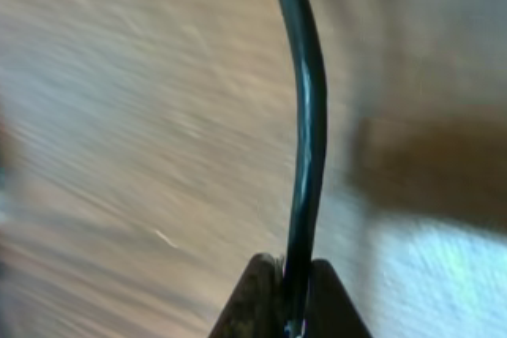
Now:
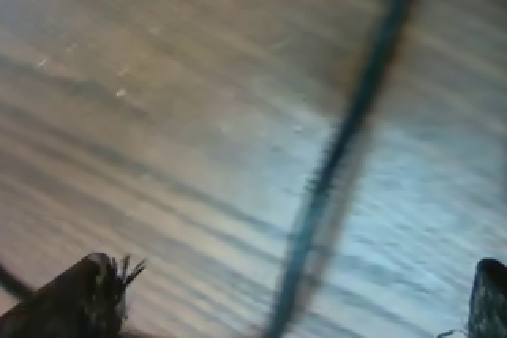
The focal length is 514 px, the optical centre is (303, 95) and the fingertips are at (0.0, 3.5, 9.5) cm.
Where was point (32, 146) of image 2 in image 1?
[103, 292]
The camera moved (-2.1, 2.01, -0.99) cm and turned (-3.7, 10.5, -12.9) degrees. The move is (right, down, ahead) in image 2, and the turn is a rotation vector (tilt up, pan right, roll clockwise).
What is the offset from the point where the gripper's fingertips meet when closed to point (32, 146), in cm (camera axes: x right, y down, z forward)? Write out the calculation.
In image 1: (103, 292)
Lens distortion: small
Without the rotation = (103, 292) rotated by (3.7, -10.5, 12.9) degrees = (-49, 209)
Parallax in x = -49 - 32 = -81 px
Pixels from centre = -49 - 303 = -352 px
Depth = (focal length * move right - pixels from centre * move ahead) / parallax = (514 * (-2.1) - (-352) * (-0.99)) / (-81) = (-1079.4 - 348.48) / (-81) = -1427.88 / (-81) = 17.6 cm
Right of the camera = (x - centre x) * depth / focal length = (32 - 303) * 17.6 / 514 = -9.3 cm
Down from the camera = (y - centre y) * depth / focal length = (146 - 95) * 17.6 / 514 = 1.7 cm
From the fingertips = (right, down, depth) - fingertips = (-9.3, 1.7, 17.6) - (0.0, 3.5, 9.5) = (-9.3, -1.8, 8.1) cm
Would closing now pinch that exact spot? no
